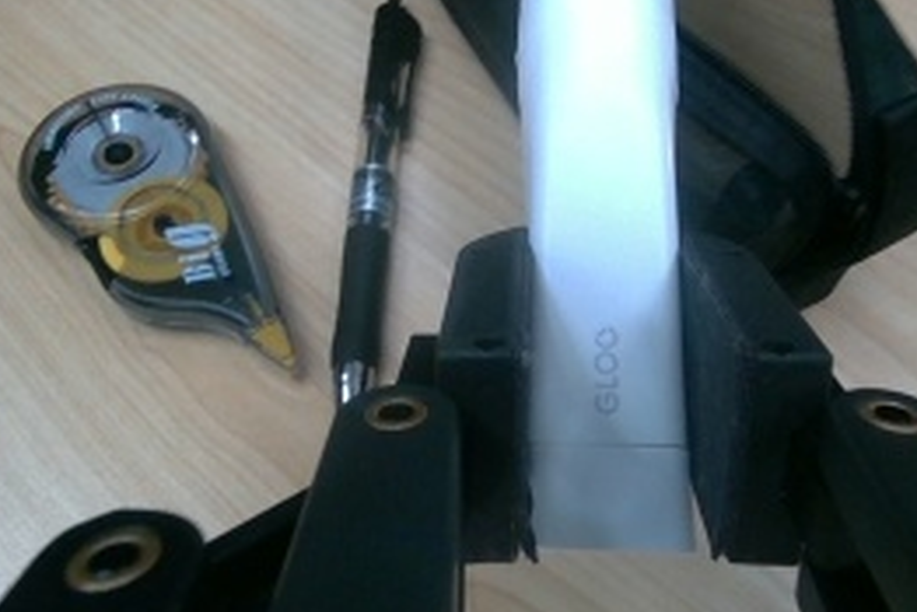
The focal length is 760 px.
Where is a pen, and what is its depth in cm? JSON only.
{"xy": [372, 201], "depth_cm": 19.9}
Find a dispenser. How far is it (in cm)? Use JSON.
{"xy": [152, 218], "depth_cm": 19.1}
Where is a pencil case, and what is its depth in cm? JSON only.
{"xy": [834, 141], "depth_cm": 15.5}
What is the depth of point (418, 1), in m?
0.257
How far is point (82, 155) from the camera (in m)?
0.199
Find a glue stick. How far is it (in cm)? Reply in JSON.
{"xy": [603, 208], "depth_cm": 10.3}
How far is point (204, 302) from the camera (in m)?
0.181
